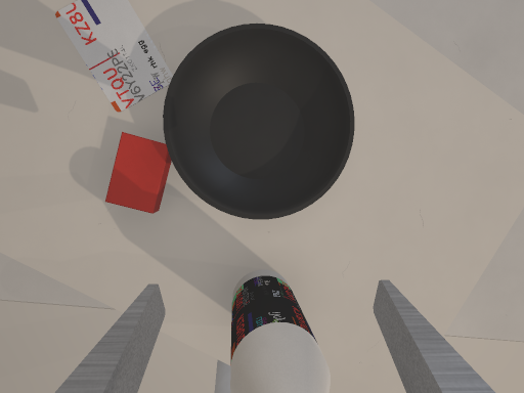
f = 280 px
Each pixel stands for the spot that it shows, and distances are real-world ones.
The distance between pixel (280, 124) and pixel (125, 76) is 130 millimetres.
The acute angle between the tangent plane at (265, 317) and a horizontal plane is 90°.
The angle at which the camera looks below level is 83°.
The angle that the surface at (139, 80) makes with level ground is 0°.
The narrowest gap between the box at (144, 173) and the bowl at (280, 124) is 10 millimetres.
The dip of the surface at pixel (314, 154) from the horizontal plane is 40°.
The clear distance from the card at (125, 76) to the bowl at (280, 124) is 29 millimetres.
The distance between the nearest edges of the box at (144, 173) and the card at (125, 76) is 19 millimetres.
